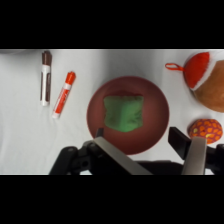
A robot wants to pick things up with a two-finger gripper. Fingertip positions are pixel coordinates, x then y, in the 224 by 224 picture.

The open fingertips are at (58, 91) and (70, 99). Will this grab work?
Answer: Yes

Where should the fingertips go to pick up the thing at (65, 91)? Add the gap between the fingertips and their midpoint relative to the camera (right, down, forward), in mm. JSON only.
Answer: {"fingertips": [[57, 92], [71, 99]], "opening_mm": 39, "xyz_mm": [-118, -45, 299]}

